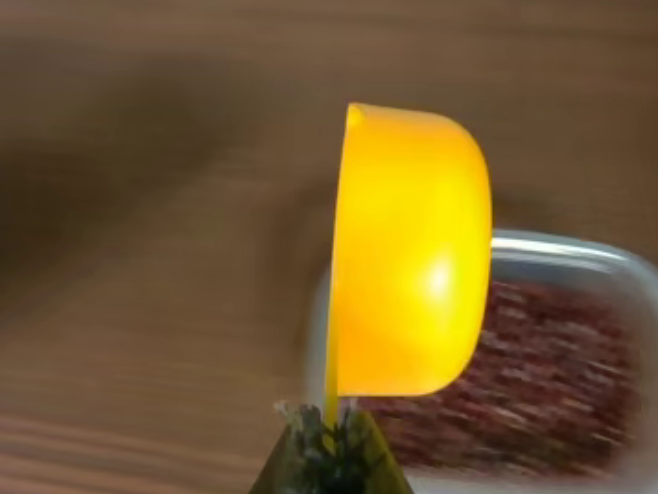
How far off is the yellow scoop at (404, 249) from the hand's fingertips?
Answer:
1.3 inches
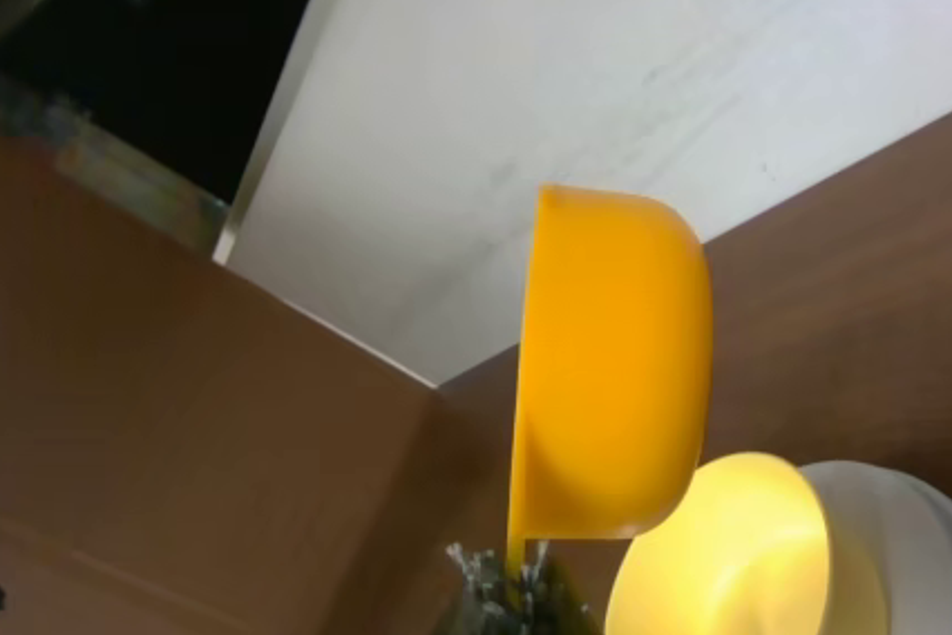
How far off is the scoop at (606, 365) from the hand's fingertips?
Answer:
1.3 inches
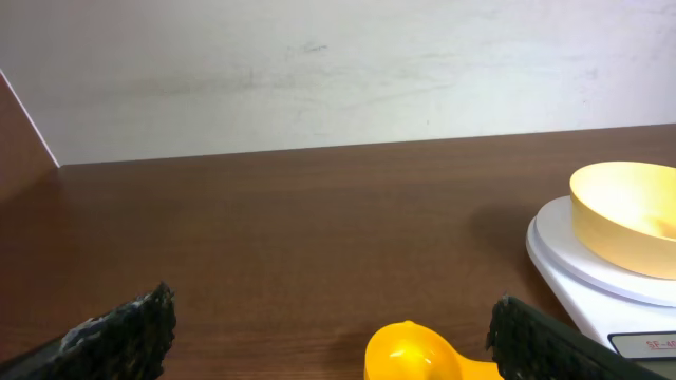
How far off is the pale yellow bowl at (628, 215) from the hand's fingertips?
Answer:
13.8 inches
